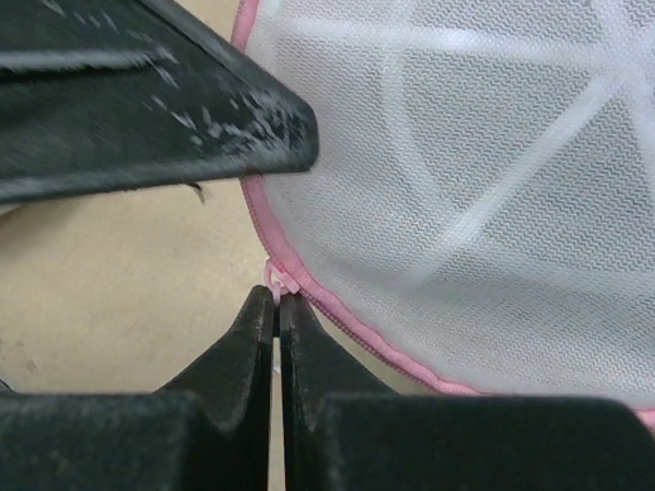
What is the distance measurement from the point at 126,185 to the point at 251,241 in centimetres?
18.7

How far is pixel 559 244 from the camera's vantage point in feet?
0.383

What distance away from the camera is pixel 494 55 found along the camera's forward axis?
11.2 cm

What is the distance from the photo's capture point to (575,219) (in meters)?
0.115

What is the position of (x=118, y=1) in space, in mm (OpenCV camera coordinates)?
(-39, -45, 98)

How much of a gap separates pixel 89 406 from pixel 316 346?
68 millimetres

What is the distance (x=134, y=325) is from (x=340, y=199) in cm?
21.1

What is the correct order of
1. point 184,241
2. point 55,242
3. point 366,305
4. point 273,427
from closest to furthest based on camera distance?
point 273,427 → point 366,305 → point 184,241 → point 55,242

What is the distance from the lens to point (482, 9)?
112 millimetres

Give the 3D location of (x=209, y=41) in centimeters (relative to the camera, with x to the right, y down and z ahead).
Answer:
(-2.2, -3.9, 10.2)

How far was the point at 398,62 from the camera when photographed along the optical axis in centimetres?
11.6

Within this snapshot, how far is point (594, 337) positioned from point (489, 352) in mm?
22

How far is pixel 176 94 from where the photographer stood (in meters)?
0.102

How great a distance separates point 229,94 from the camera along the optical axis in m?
0.105

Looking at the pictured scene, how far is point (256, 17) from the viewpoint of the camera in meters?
0.126

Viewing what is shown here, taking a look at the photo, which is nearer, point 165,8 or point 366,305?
point 165,8

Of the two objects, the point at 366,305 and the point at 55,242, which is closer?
the point at 366,305

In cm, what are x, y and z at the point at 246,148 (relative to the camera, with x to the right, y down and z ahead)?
(-1.6, -1.9, 10.7)

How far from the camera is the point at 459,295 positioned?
0.124m

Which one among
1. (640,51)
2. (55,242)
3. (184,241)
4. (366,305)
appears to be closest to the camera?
(640,51)

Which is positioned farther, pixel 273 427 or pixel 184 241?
pixel 184 241

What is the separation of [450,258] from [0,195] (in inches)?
3.52
